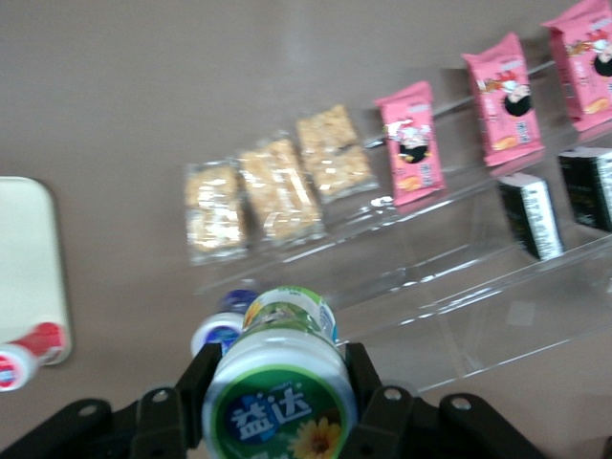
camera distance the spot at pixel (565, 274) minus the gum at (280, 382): 0.36m
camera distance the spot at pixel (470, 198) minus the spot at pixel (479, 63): 0.09m
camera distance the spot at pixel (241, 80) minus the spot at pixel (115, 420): 0.35m
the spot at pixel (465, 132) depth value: 0.45m
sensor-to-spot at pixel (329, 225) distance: 0.48m
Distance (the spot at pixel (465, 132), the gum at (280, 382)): 0.42m
